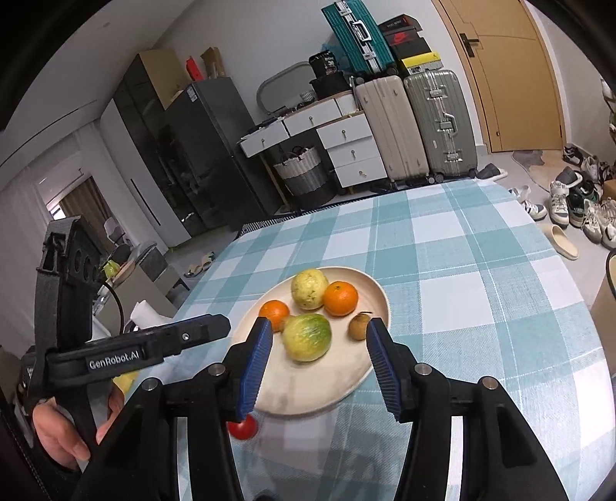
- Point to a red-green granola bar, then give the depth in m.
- I don't see a red-green granola bar.
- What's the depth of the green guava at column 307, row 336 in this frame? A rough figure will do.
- The distance between the camera and the green guava at column 307, row 336 comes out to 0.2 m.
